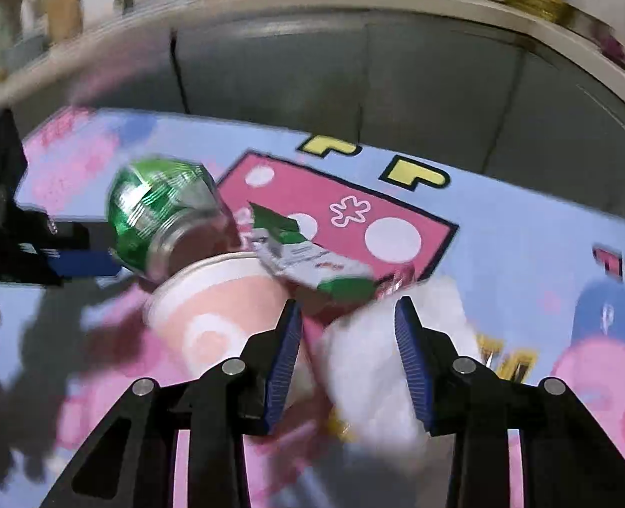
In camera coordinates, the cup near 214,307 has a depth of 14.8 cm.
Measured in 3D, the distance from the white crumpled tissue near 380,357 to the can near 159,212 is 16.0 cm.
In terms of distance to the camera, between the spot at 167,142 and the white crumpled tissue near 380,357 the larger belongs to the spot at 167,142.
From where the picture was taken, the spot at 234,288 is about 15.6 cm away.
